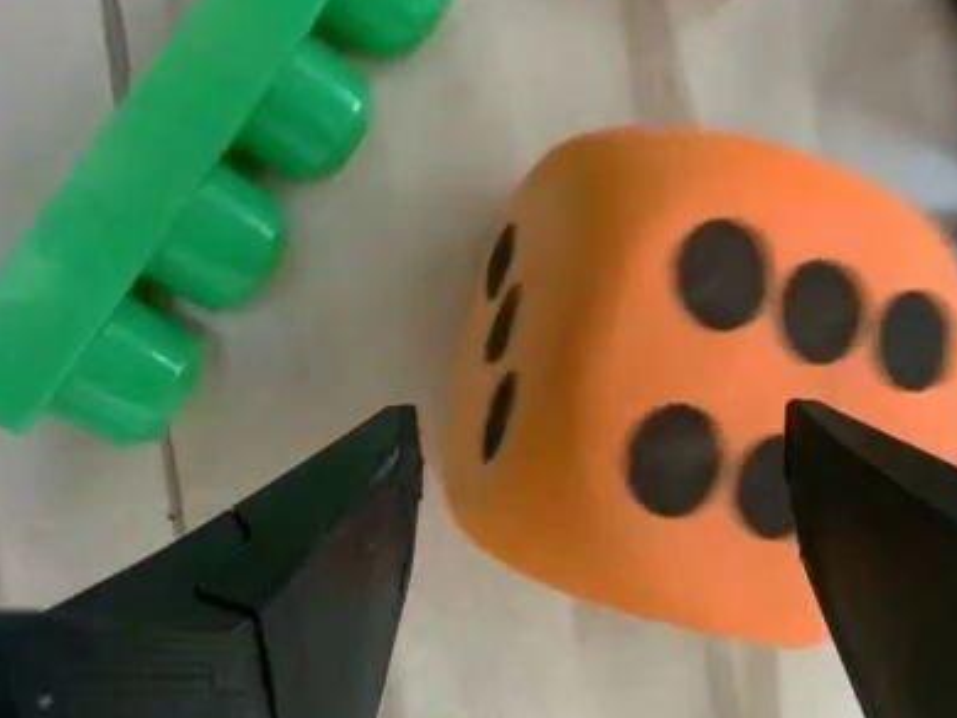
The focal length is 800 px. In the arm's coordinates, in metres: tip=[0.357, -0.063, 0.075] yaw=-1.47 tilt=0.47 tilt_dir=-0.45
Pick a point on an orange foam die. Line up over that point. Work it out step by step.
Orange foam die: at (707, 389)
Spot straight below the gripper: (598, 436)
Error right in the image ≈ 0.017 m
Error up in the image ≈ 0.006 m
Image right, in the arm's axes = (cos(yaw), sin(yaw)) = (cos(-1.47), sin(-1.47)) = (0.101, -0.995)
Image up, in the arm's axes = (-sin(yaw), cos(yaw)) = (0.995, 0.101)
Move = error right × image right + error up × image up = 0.017 × (0.101, -0.995) + 0.006 × (0.995, 0.101) = (0.008, -0.016) m
Goal = tip + move = (0.357, -0.063) + (0.008, -0.016) = (0.365, -0.079) m
Length of the move = √(0.008² + (-0.016)²) = 0.018 m
Already lined up (within 0.02 m)? 0.018 < 0.02, so yes
